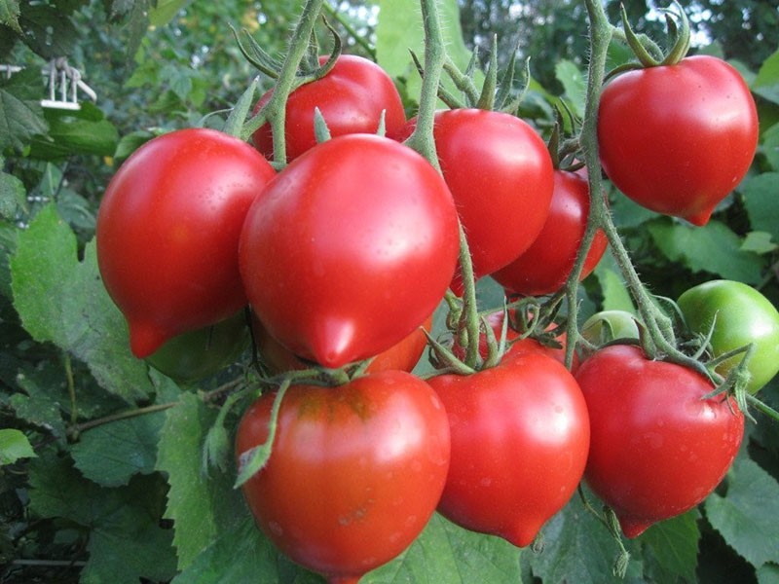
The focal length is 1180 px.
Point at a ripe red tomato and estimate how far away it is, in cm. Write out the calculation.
Pixel: (349, 249)
Edges: (284, 345), (415, 152)
Span in pixels = √((415 − 284)² + (345 − 152)²) = 233 px
Real span ≈ 6.6 cm
Depth = focal length × real span / span in pixels = 1180 × 6.6 / 233 = 33.4 cm
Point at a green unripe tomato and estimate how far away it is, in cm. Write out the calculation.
Pixel: (202, 349)
Edges: (157, 369), (247, 330)
Span in pixels = √((247 − 157)² + (369 − 330)²) = 98 px
Real span ≈ 3.6 cm
Depth = focal length × real span / span in pixels = 1180 × 3.6 / 98 = 43.3 cm
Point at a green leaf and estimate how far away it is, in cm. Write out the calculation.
Pixel: (73, 306)
Edges: (26, 230), (133, 403)
Span in pixels = √((133 − 26)² + (403 − 230)²) = 203 px
Real span ≈ 9.6 cm
Depth = focal length × real span / span in pixels = 1180 × 9.6 / 203 = 55.8 cm
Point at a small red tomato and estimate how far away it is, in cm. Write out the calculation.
Pixel: (178, 232)
Edges: (139, 356), (209, 130)
Span in pixels = √((209 − 139)² + (356 − 130)²) = 237 px
Real span ≈ 7.2 cm
Depth = focal length × real span / span in pixels = 1180 × 7.2 / 237 = 35.8 cm
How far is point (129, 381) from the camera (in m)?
0.559
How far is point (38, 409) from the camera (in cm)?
53.9
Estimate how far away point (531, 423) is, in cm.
38.8
